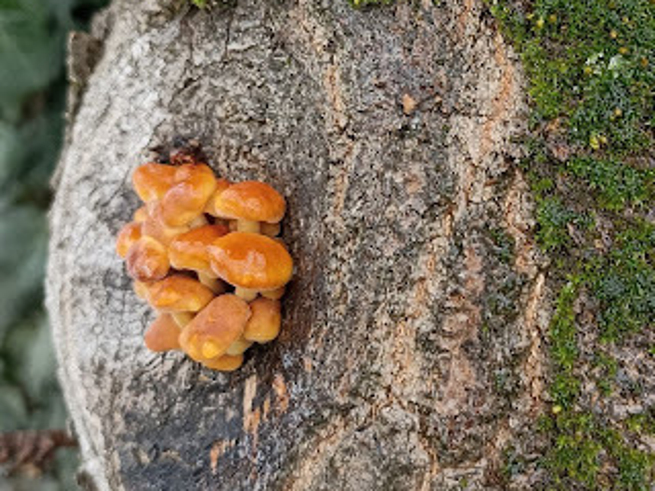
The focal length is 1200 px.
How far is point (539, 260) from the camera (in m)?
0.254
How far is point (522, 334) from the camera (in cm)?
25.4
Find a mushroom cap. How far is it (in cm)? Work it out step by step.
Location: (250, 260)
Edge pixels: (211, 252), (291, 271)
Size in the image = sqrt((291 - 211)^2 + (271 - 252)^2) = 82 px
True size: about 1.8 cm
Distance from the camera = focal length * true size / size in the image = 1200 * 1.8 / 82 = 26.3 cm
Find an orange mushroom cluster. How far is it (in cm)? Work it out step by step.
Location: (207, 260)
Edge pixels: (179, 162), (234, 369)
Size in the image = sqrt((234 - 179)^2 + (369 - 162)^2) = 214 px
True size: about 4.8 cm
Distance from the camera = focal length * true size / size in the image = 1200 * 4.8 / 214 = 26.9 cm
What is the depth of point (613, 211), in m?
0.251
